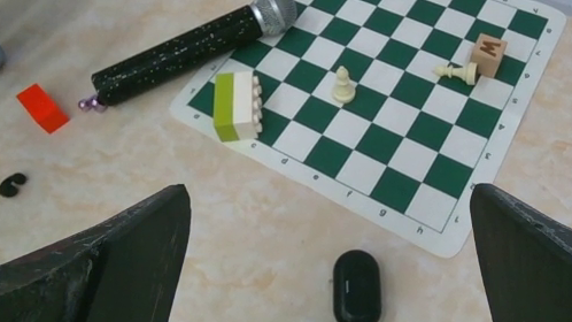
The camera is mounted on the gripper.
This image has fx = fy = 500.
**If the gripper's shell got scuffed by the black microphone, which side, right or left in the camera's view, would the scuff most likely be on?
A: right
B: left**
B

**Suppose the gripper picks items starting from the bottom of the frame and working up. Which of the green-and-white brick at (237, 84) or the black microphone does it pick second?
A: the green-and-white brick
B: the black microphone**
B

